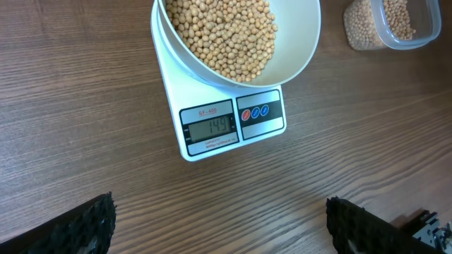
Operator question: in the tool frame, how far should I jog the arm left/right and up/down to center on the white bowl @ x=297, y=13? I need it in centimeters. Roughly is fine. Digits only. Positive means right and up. (8, 8)
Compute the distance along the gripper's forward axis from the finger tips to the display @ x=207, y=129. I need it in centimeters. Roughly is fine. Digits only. 17
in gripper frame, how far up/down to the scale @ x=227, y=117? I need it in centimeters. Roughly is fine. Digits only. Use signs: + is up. -4
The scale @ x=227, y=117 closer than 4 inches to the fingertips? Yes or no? No
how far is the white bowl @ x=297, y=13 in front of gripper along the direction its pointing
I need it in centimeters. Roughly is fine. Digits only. 22
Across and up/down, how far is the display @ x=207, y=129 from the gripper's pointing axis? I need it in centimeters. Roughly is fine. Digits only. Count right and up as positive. (-2, -5)
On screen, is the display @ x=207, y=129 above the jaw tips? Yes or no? Yes
